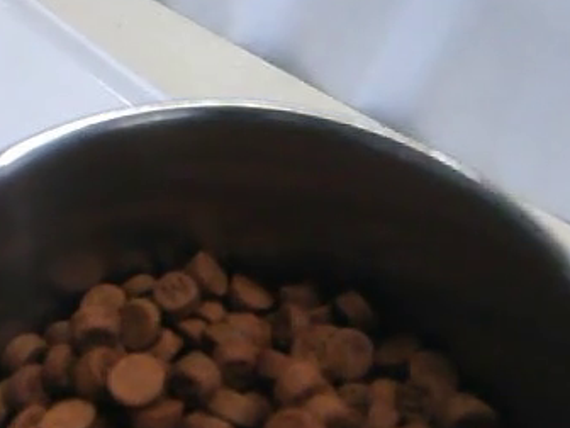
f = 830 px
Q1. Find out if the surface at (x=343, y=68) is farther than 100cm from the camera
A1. Nope

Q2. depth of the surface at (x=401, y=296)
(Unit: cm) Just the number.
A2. 13

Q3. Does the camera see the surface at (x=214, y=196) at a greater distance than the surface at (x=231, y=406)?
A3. Yep

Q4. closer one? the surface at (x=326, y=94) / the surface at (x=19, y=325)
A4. surface at (x=19, y=325)

